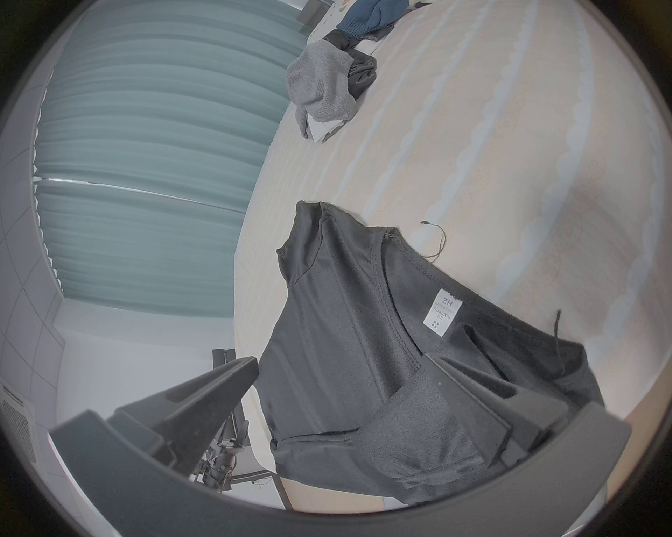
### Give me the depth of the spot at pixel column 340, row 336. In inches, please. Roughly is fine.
From the viewpoint of this photo, the spot at pixel column 340, row 336 is 8 in away.

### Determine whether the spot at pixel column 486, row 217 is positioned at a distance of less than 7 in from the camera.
Yes.

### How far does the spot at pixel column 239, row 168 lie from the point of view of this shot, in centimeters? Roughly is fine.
The spot at pixel column 239, row 168 sits 119 cm from the camera.

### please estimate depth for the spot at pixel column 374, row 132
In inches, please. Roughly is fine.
Seen from the camera, the spot at pixel column 374, row 132 lies at a depth of 8 in.

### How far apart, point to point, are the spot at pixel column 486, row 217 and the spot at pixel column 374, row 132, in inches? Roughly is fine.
The distance of the spot at pixel column 486, row 217 from the spot at pixel column 374, row 132 is about 8 in.

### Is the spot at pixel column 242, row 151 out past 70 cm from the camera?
Yes.

